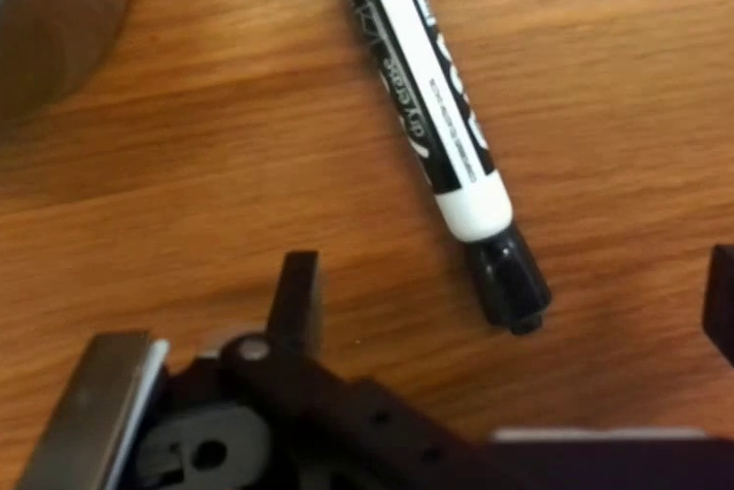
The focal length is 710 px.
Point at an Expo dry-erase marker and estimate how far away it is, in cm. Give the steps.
Position in the image: (435, 102)
Endpoints: (398, 115), (464, 88)
Apparent span = √((464 - 398)² + (115 - 88)²) = 71 px
Physical span ≈ 1.7 cm
Depth = focal length · physical span / apparent span = 710 · 1.7 / 71 = 17.0 cm
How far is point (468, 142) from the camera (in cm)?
17.5
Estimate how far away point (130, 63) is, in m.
0.191
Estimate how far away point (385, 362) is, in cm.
20.3
